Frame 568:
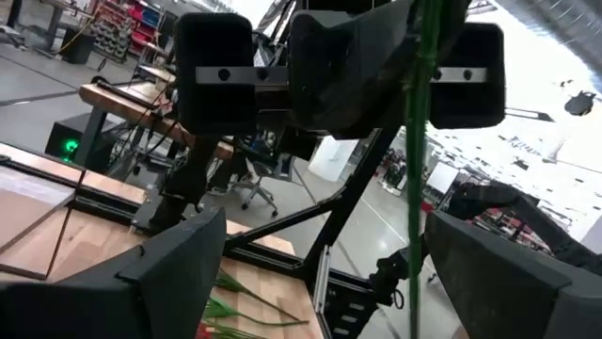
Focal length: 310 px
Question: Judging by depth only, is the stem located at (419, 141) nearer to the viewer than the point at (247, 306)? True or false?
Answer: true

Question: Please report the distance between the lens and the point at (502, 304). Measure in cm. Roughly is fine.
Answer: Roughly 7 cm.

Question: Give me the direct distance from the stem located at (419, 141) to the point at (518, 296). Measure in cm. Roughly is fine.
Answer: 6 cm or so.

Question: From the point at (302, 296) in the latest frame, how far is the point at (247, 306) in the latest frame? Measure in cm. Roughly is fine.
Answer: ~16 cm

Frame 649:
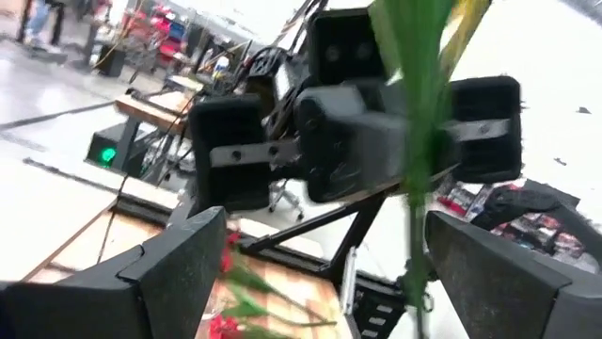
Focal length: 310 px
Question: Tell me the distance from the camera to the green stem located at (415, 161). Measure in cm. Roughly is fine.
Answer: 10 cm, roughly.

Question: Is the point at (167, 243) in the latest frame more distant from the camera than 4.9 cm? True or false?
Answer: true

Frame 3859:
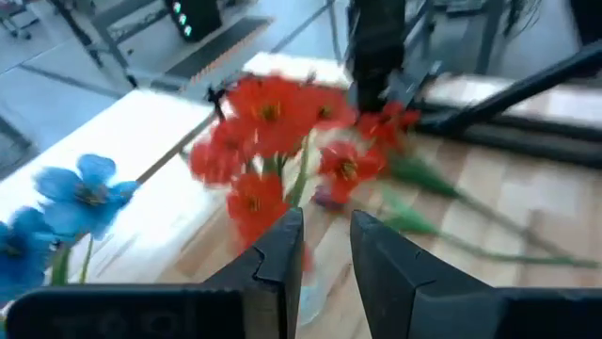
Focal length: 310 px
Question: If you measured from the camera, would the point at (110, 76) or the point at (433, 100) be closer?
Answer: The point at (433, 100) is the nearer one.

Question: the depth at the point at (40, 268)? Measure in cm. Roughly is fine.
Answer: Close to 13 cm.

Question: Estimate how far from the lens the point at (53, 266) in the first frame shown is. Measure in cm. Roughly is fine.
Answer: About 47 cm from the camera.

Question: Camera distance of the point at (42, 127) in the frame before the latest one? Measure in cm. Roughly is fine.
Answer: Maybe 265 cm.

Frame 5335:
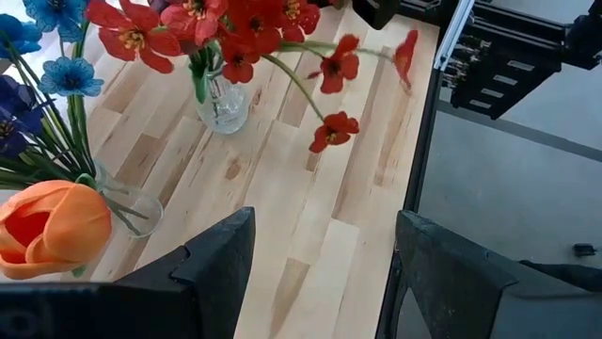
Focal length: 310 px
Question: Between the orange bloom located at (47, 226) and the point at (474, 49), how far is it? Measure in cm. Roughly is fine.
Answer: Looks like 72 cm.

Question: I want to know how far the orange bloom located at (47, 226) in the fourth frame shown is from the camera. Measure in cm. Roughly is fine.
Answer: Around 9 cm.

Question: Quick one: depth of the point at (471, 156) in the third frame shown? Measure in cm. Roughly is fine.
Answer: Its depth is about 46 cm.

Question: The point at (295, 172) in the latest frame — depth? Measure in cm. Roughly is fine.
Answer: It's 45 cm away.

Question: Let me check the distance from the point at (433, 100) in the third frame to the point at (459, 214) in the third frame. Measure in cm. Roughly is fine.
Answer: Roughly 24 cm in a straight line.

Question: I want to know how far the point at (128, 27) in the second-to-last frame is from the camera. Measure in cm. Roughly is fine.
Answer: The depth is 307 cm.

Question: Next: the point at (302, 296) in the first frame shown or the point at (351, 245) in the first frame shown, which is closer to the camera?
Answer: I'd say the point at (302, 296) in the first frame shown.

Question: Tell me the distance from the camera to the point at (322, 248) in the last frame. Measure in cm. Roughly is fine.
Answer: About 41 cm.

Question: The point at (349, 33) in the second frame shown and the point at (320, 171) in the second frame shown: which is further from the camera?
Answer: That would be the point at (349, 33) in the second frame shown.

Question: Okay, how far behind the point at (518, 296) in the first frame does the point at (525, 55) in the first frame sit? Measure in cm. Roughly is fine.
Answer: That's about 285 cm.

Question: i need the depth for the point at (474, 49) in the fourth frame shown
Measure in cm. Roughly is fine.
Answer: Close to 61 cm.

